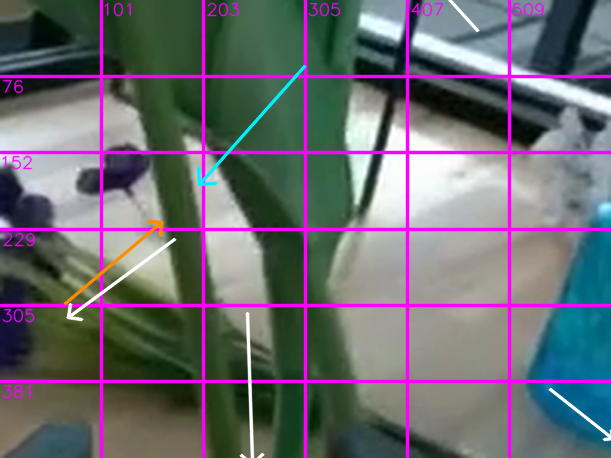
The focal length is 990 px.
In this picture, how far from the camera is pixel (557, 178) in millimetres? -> 609mm, roughly.
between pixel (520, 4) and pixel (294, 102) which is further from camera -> Pixel (520, 4), I'd say.
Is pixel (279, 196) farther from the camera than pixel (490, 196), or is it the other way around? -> Pixel (490, 196) is the more distant one.
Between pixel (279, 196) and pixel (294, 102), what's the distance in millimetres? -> Somewhere around 13mm.
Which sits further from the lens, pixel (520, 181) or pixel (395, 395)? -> Pixel (520, 181) is farther.
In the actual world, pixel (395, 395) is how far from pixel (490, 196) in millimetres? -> Around 245mm, point to point.
